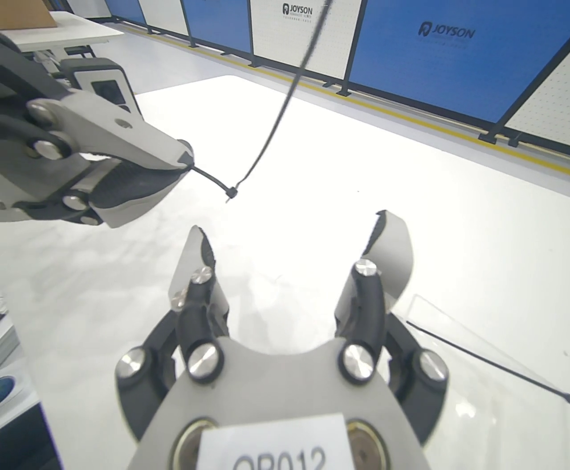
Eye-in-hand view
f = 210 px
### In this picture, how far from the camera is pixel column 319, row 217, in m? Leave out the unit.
0.264

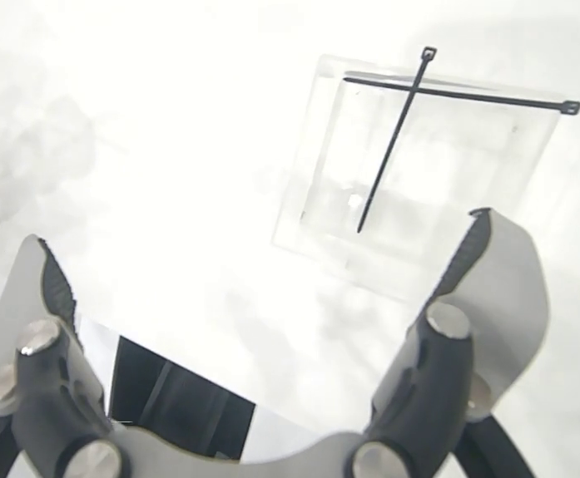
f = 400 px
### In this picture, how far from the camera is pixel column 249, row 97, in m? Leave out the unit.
0.216

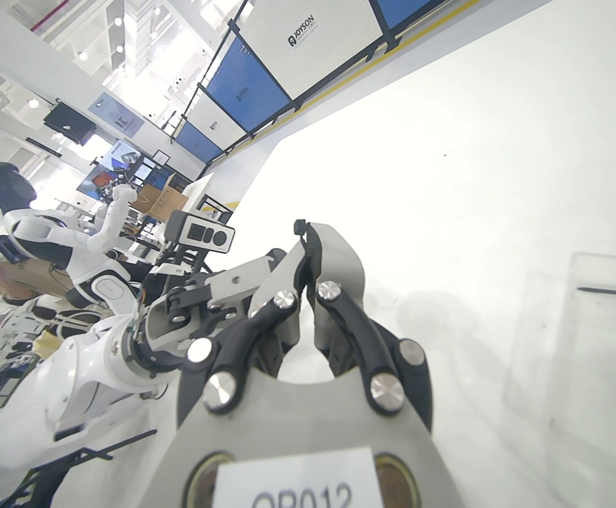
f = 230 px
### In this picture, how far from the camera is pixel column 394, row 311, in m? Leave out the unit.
0.200

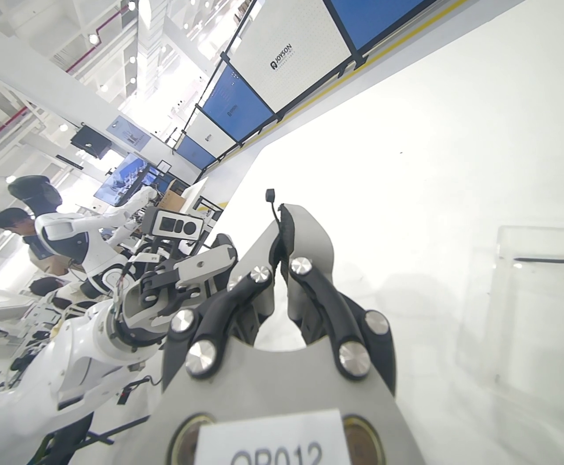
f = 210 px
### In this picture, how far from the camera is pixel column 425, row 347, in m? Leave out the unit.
0.150

